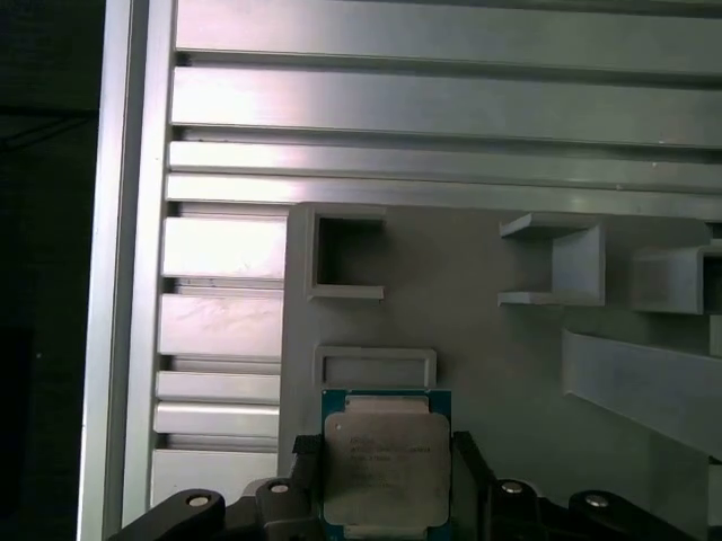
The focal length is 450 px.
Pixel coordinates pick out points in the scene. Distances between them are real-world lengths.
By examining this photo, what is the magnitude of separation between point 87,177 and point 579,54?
1.144m

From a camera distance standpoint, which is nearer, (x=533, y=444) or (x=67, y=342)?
(x=533, y=444)

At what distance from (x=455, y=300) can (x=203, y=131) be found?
15.8cm

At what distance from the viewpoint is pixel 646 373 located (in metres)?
0.164

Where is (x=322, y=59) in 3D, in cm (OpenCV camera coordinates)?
(-1.9, -11.4, 23.6)

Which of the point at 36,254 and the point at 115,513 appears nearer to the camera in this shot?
the point at 115,513

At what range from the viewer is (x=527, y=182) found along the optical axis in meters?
0.235

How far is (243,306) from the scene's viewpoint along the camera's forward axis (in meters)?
0.231

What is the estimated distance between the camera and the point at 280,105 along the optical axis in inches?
9.21

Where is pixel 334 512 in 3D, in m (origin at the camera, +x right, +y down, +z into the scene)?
(-0.008, 0.079, 0.147)

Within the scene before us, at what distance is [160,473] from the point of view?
227 millimetres

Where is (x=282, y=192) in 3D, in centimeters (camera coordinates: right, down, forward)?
(-4.0, -4.3, 23.3)

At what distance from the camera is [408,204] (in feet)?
0.766

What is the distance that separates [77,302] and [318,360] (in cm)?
107.8

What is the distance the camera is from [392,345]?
224mm

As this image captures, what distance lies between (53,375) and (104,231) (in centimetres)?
105.6

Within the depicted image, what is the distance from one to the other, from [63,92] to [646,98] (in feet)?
4.111

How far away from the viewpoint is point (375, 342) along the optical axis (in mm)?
224

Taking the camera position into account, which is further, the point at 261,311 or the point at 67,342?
the point at 67,342

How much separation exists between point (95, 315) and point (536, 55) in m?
0.268

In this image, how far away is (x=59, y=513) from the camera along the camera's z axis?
105.5 cm
